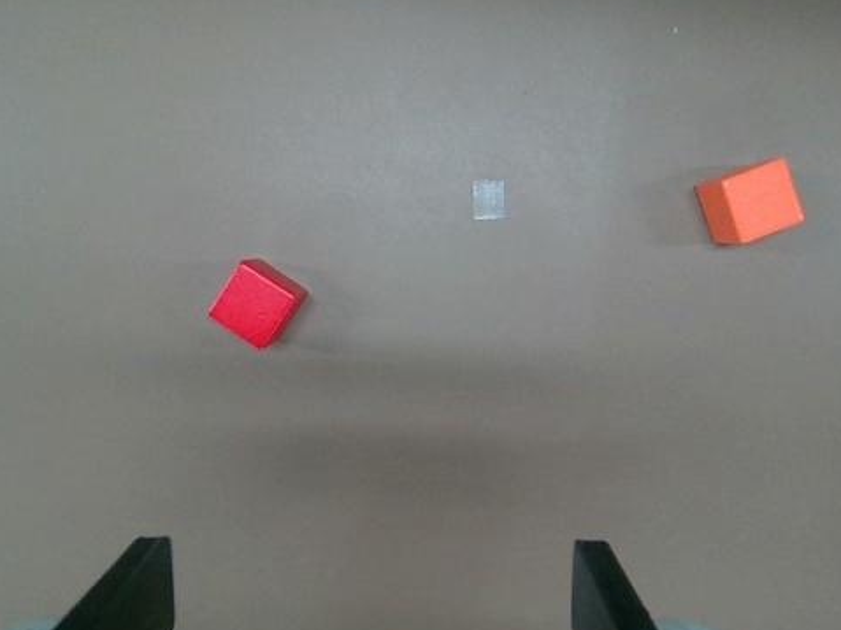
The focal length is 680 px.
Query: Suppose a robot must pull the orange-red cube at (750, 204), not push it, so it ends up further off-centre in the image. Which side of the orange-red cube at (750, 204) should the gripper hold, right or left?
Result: Right.
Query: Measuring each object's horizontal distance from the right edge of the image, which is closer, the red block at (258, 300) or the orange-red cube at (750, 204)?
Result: The orange-red cube.
